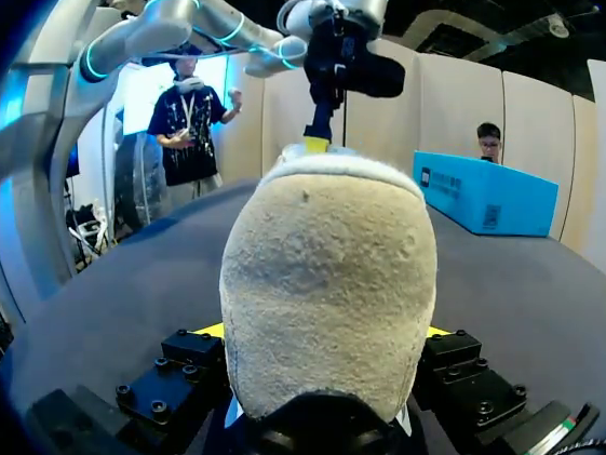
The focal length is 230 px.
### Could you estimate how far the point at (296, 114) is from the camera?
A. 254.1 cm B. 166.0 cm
B

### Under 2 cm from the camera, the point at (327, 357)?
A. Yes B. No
B

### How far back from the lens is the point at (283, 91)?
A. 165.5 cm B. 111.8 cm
A

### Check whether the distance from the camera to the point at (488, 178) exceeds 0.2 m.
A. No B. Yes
B

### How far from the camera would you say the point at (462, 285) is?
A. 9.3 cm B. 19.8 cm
B

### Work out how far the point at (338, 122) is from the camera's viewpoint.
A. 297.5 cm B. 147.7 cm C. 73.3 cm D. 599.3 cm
B

